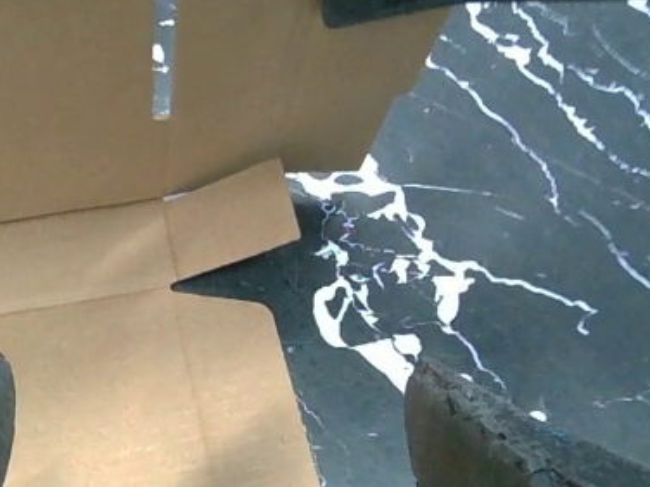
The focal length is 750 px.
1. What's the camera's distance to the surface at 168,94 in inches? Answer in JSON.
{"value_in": 7.2}
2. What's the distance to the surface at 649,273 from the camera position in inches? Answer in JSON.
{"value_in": 10.3}
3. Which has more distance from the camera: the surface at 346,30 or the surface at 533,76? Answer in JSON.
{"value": "surface at 533,76"}
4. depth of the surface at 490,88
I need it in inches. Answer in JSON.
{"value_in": 11.3}
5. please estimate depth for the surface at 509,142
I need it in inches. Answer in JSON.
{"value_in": 10.9}
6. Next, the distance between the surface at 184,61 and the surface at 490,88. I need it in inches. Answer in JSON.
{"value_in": 5.9}
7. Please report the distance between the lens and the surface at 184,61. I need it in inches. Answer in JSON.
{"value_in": 6.8}
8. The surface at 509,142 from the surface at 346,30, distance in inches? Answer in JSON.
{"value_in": 4.5}
